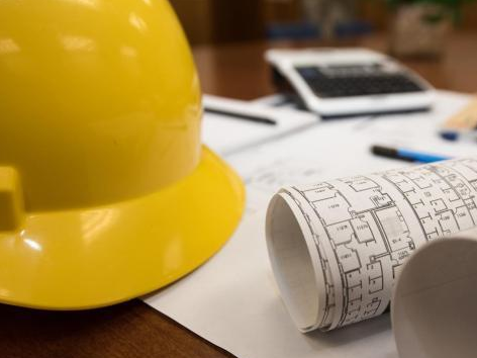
Looking at this photo, is the calculator seen at (349, 81) or the blue pen seen at (406, 155) farther from where the picture was taken?
the calculator
What's the z-distance of the paper roll end seen at (293, 263) from the camera?
approximately 404 mm
Given 1200 mm, is the calculator keypad seen at (357, 80) nearer the camera than that?
yep
Taking depth into account, what's the distance between the paper roll end seen at (293, 263) and the calculator keypad seen at (357, 80)?
approximately 394 mm
Order point (369, 92) and point (268, 308) by distance to the camera: which is closest?
point (268, 308)
Point (30, 336) is how far from the camera?
approximately 378 mm
What distance separates point (115, 341) from the camera?
approximately 377 mm
Give an estimate of the distance between the calculator seen at (349, 81) and point (268, 308).
approximately 408 mm
